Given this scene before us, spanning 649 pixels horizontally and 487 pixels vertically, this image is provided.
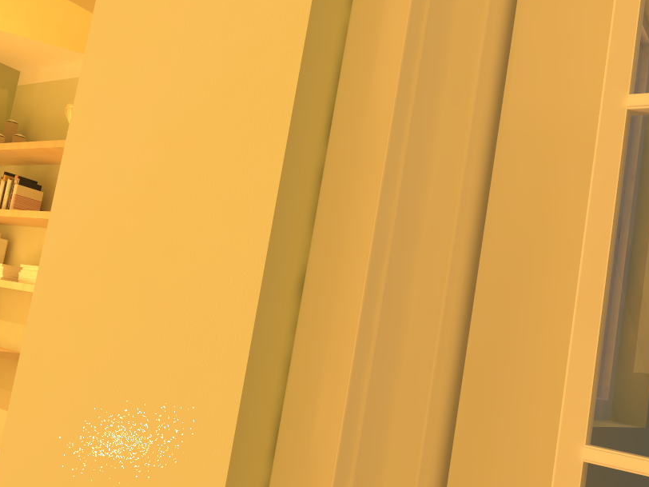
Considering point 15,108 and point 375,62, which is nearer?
point 375,62

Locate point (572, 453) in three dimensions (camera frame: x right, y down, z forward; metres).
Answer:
(0.22, 0.19, 0.64)

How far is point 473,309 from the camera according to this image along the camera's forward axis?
0.71 metres

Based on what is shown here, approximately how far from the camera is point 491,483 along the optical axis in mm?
664

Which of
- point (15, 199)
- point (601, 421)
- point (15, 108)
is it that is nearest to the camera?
point (601, 421)

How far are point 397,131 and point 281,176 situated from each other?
0.39ft

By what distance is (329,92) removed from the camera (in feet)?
2.29

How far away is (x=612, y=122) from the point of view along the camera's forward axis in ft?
2.23

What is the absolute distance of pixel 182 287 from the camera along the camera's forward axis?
2.24ft

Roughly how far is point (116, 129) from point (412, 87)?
0.34m

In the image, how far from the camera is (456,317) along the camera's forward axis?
710mm

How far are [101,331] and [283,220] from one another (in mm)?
244

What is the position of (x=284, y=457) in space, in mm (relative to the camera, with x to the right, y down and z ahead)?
(-37, 197, 647)

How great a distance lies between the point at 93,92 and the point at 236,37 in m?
0.22

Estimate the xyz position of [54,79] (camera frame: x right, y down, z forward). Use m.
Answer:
(-1.74, -1.06, 4.57)

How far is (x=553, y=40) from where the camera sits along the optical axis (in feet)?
2.38

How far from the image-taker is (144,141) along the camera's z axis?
0.76 metres

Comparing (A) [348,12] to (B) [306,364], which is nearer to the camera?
(B) [306,364]

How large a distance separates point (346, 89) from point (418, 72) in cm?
7

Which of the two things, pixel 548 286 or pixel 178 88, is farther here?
pixel 178 88

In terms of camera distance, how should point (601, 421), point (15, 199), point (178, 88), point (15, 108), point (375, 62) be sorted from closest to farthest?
point (601, 421) → point (375, 62) → point (178, 88) → point (15, 199) → point (15, 108)

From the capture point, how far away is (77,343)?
76cm

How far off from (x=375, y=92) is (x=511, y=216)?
7.2 inches
